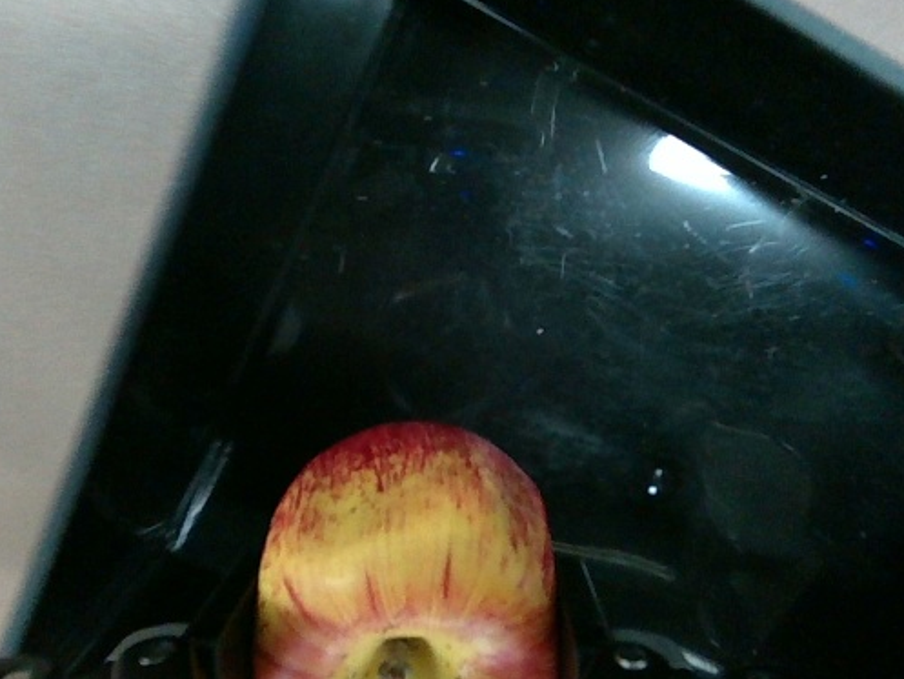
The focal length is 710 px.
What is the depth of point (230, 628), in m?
0.129
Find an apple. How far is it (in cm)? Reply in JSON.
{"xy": [406, 599], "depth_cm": 12.6}
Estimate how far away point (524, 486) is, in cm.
15.3
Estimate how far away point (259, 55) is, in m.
0.208
